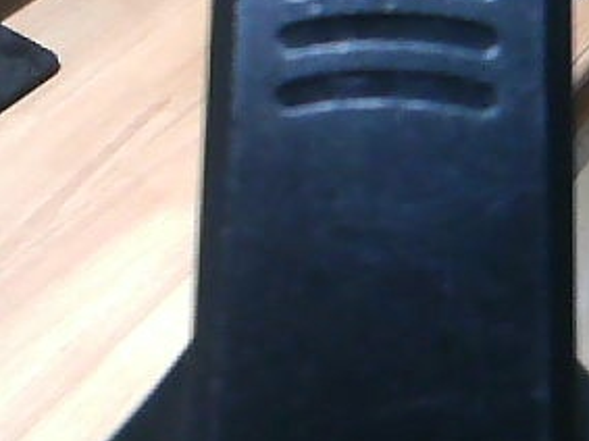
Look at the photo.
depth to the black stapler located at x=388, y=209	9cm
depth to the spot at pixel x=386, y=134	9cm
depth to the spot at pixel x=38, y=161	63cm
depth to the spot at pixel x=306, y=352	9cm
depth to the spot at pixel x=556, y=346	8cm
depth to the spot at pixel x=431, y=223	9cm
